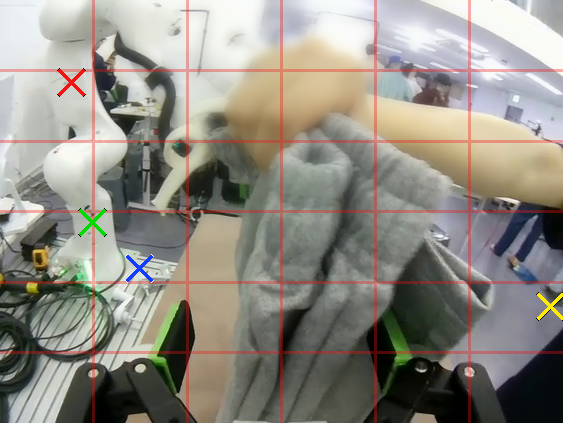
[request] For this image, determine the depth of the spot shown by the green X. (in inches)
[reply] 25.8 inches
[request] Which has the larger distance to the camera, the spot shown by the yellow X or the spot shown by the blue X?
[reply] The spot shown by the yellow X
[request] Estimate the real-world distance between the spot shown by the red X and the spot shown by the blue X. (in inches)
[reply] 20.5 inches
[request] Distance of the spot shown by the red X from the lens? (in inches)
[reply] 21.4 inches
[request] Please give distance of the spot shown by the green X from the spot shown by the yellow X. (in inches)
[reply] 133.3 inches
